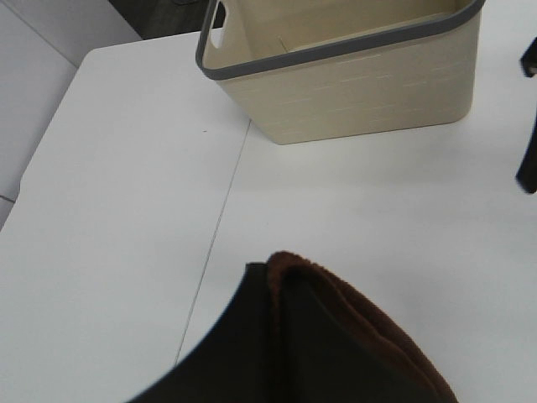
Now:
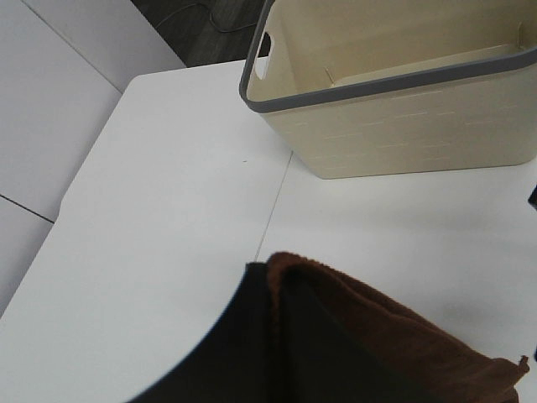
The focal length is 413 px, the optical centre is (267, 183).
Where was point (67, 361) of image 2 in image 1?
[40, 331]
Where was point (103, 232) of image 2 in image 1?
[67, 207]
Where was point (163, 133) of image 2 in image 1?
[122, 106]
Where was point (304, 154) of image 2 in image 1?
[262, 120]
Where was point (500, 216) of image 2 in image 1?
[437, 169]
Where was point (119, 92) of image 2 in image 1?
[74, 67]
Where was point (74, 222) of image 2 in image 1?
[36, 199]
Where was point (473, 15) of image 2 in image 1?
out of view
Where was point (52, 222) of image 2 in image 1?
[12, 201]
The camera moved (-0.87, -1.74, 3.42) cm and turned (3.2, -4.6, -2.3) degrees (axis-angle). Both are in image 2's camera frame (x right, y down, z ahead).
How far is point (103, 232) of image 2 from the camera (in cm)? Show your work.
Same point in image 1: (67, 207)
Lens distortion: small
With the camera's turn undone = (67, 207) rotated by (-3.2, 4.6, 2.3) degrees = (105, 222)
Parallax in y = 222 − 232 = -10 px
Pixels from centre = 222 − 183 = 39 px
Depth = (focal length × move down − pixels from centre × move ahead) / parallax = (413 × (-1.74) − 39 × 3.42) / (-10) = (-718.62 − 133.38) / (-10) = -852 / (-10) = 85.2 cm
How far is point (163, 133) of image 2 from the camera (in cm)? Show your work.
Same point in image 1: (122, 106)
Lens distortion: small
With the camera's turn undone = (122, 106) rotated by (-3.2, 4.6, 2.3) degrees = (162, 126)
Parallax in y = 126 − 133 = -7 px, too small to triangulate
Estimated depth ≈ 95.0 cm
